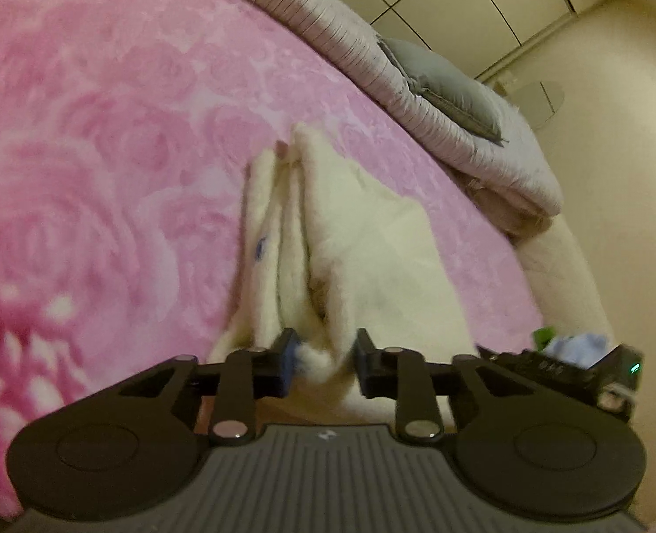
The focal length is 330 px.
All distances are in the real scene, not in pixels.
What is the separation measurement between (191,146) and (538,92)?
227.8 cm

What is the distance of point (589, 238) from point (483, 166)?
77.6cm

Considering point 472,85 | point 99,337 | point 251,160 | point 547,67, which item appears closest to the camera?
point 99,337

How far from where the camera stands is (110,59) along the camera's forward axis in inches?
7.96

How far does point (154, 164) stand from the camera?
0.648 ft

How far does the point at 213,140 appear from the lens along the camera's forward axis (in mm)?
258

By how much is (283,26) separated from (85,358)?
74.0 centimetres

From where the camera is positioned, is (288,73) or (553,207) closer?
(288,73)

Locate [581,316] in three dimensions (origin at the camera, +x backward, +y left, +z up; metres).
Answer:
(-0.927, -0.952, -0.196)

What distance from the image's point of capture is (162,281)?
164 millimetres

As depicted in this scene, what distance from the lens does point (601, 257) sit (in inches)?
41.42

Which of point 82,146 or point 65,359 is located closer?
point 65,359

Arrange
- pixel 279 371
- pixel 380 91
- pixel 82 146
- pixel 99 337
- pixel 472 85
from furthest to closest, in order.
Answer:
pixel 472 85
pixel 380 91
pixel 82 146
pixel 99 337
pixel 279 371

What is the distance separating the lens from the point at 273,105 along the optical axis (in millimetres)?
380

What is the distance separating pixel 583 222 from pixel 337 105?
135.4 cm

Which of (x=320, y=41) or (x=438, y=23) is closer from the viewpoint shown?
(x=320, y=41)

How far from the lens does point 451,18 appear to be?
1584 millimetres

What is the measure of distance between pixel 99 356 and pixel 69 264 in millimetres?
49

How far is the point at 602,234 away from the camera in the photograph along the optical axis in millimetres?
1075

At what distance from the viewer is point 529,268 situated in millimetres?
1145

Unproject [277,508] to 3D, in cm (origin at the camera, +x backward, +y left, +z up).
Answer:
(-4.0, 0.8, -3.8)

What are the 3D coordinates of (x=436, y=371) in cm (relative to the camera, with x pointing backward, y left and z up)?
(-8.9, -3.3, -3.2)

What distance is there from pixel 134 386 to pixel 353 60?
78.9 centimetres
